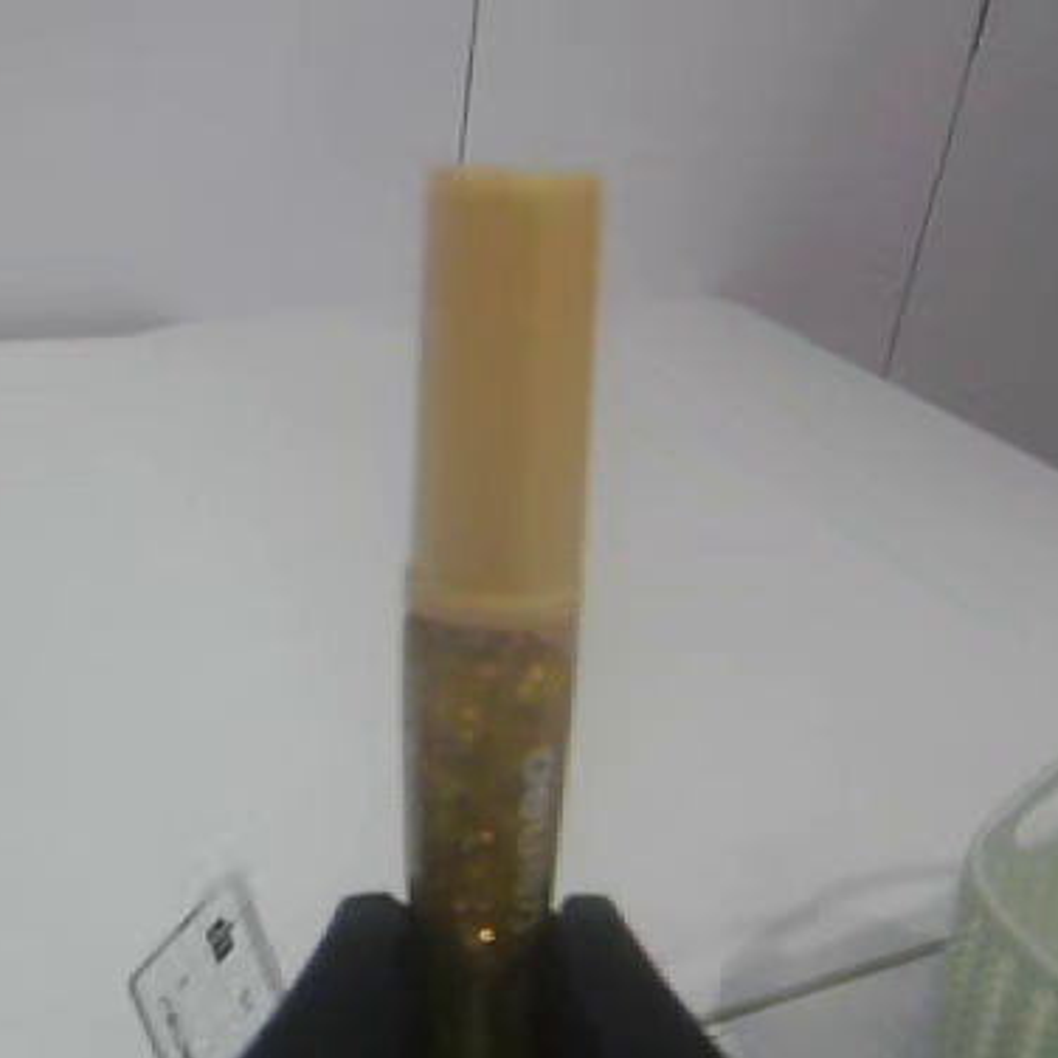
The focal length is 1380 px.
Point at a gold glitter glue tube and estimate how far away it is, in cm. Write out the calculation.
Location: (499, 730)
Opposite edges: (407, 758), (567, 766)
Apparent span = sqrt((567 - 407)^2 + (766 - 758)^2) = 160 px
True span ≈ 1.3 cm
Distance = focal length * true span / apparent span = 1380 * 1.3 / 160 = 11.2 cm
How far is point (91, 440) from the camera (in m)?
0.672
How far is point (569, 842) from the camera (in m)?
0.444
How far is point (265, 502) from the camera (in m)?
0.631
